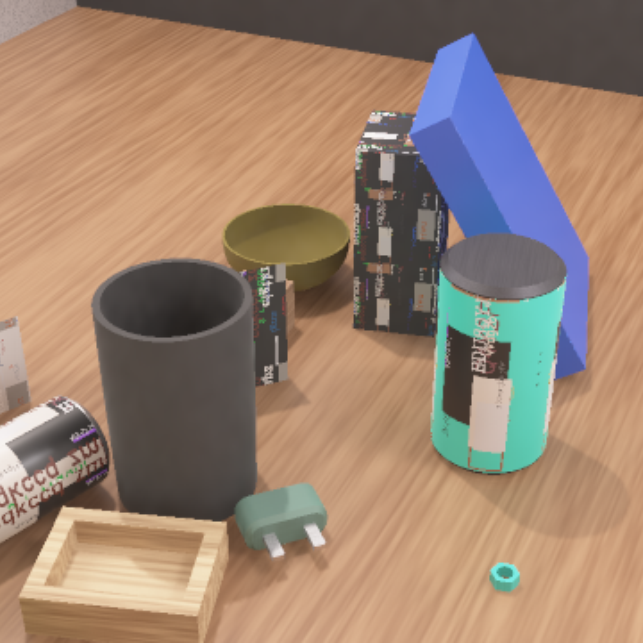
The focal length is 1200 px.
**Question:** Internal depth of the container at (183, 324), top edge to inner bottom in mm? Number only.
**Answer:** 116

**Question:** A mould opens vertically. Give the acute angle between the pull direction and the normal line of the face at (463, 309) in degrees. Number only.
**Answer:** 90

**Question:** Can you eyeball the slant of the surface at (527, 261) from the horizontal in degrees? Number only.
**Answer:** 0

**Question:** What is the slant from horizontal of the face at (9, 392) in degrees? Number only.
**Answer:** 90

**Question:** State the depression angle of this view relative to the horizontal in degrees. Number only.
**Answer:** 33

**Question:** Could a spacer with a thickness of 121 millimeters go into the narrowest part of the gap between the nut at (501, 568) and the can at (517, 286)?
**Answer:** no

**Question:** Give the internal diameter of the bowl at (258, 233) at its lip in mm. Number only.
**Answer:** 85

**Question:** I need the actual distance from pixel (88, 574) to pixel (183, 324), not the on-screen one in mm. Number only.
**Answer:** 143

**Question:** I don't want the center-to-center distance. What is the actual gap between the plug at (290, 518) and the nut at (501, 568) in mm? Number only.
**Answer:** 83

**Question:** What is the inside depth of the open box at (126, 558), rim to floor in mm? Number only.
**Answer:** 15

